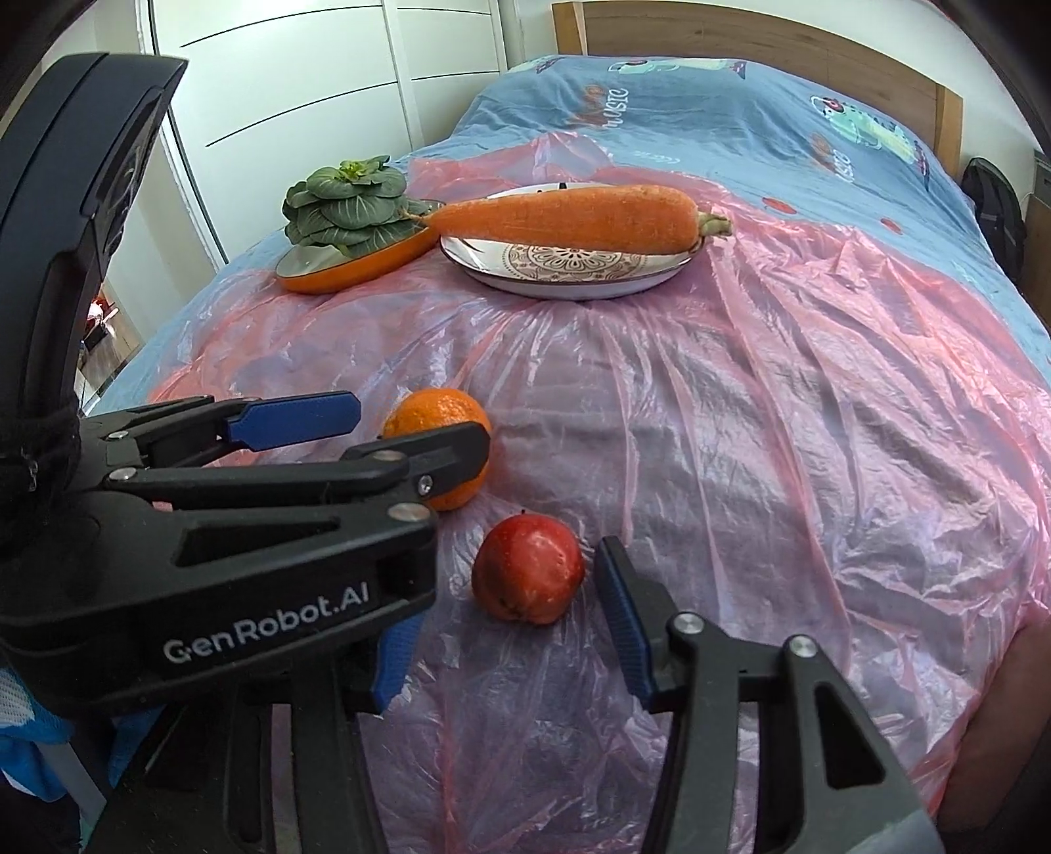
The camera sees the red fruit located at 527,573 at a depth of 10cm.
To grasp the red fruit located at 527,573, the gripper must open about 3cm.
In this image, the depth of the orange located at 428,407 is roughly 14cm.
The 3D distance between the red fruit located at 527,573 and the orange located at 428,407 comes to 7cm.
